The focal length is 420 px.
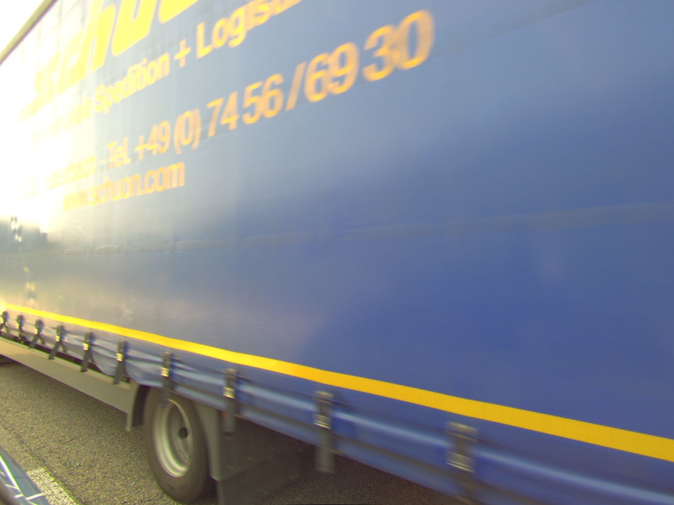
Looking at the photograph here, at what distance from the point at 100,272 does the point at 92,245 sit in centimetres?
23

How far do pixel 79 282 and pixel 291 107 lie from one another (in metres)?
2.52

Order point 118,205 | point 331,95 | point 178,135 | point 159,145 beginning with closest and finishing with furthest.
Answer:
1. point 331,95
2. point 178,135
3. point 159,145
4. point 118,205

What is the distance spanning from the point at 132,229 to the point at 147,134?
1.96 feet

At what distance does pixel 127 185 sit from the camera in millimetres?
2771

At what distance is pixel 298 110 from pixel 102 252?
6.93 feet

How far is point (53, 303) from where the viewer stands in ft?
11.6

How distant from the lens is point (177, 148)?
7.90ft

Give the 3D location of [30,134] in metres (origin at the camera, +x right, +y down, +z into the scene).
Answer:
(-2.97, -1.11, 4.03)

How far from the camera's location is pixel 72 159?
337 cm

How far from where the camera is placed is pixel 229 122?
1896 mm

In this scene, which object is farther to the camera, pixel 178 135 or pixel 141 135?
pixel 141 135

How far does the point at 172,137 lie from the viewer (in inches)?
95.5

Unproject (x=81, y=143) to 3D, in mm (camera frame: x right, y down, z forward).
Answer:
(-1997, -822, 3241)

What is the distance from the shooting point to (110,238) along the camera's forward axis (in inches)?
113

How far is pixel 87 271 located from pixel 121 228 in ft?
1.76

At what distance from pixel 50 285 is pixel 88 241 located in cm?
89

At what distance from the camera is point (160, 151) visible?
252cm

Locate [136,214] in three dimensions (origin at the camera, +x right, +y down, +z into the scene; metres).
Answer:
(-1.29, -0.24, 2.68)

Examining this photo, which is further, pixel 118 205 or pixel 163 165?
pixel 118 205

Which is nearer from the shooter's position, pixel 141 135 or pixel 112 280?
pixel 141 135

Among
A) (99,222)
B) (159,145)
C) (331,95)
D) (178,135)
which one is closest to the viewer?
(331,95)

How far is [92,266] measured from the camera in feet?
9.97
